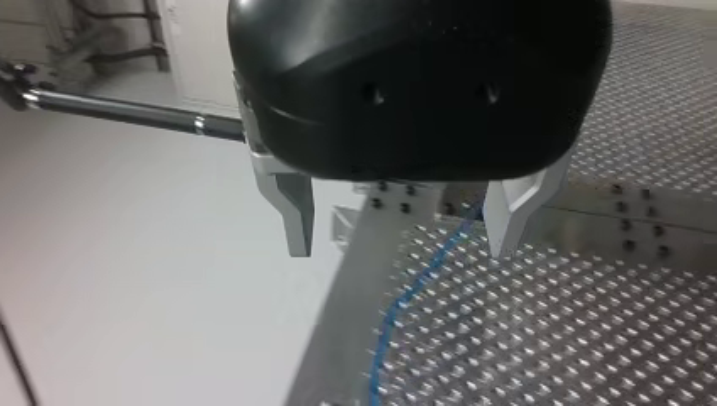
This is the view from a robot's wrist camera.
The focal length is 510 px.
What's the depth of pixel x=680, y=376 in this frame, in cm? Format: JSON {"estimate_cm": 37.7}
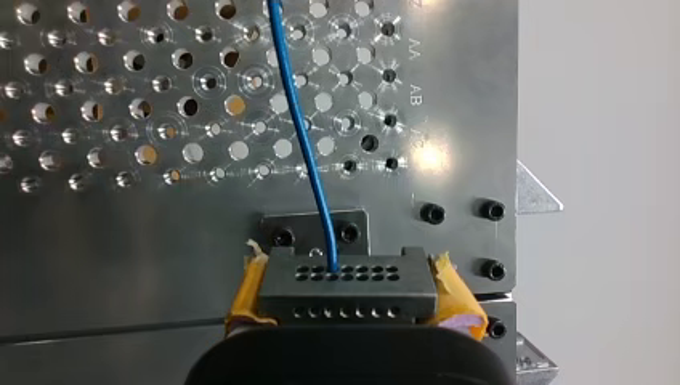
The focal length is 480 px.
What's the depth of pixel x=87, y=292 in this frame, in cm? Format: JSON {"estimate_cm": 22.0}
